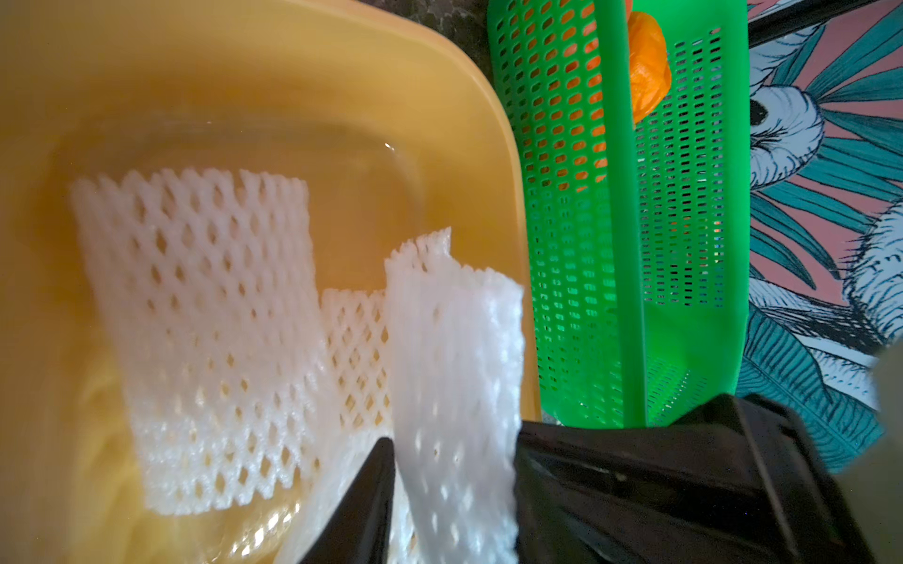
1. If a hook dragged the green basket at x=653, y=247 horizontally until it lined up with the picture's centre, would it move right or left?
left
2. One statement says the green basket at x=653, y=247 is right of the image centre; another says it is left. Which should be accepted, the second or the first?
the first
